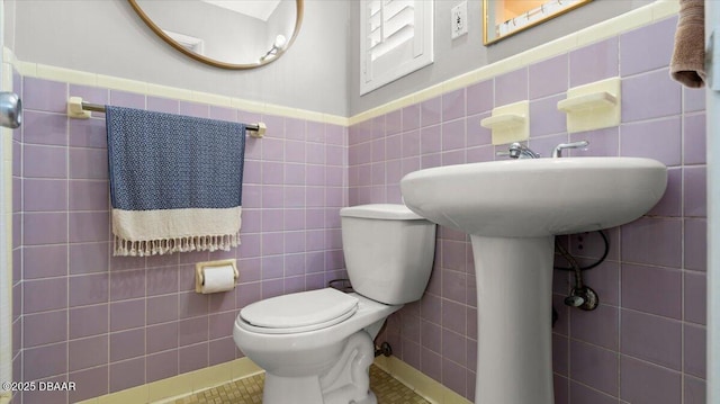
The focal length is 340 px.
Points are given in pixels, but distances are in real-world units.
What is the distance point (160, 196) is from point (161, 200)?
0.02 m

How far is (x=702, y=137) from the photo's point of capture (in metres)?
0.74

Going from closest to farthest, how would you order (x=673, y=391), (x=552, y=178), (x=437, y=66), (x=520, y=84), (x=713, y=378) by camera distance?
(x=713, y=378)
(x=552, y=178)
(x=673, y=391)
(x=520, y=84)
(x=437, y=66)

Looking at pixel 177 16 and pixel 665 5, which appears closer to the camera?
pixel 665 5

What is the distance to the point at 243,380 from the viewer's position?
58.0 inches

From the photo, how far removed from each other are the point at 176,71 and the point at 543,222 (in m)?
1.43

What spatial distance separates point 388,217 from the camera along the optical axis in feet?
4.11

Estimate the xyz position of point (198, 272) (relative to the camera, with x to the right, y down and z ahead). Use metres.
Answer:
(-0.66, 0.29, 1.38)

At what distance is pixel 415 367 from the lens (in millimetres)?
1434

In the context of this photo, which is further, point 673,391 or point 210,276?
point 210,276

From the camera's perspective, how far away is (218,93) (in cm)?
147

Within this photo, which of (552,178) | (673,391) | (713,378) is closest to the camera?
(713,378)

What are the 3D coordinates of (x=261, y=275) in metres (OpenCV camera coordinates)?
(-0.45, 0.33, 1.54)

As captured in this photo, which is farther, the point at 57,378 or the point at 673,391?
the point at 57,378

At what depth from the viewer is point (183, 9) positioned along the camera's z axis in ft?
4.58

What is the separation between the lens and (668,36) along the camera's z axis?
79 cm

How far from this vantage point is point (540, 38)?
3.39ft

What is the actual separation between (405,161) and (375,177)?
0.71 ft

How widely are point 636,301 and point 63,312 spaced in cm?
174

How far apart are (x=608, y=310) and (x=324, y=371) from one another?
87 cm

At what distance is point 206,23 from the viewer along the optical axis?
1449 mm

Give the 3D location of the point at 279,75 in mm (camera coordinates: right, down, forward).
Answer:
(-385, -603, 1623)

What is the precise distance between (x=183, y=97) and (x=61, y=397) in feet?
3.80
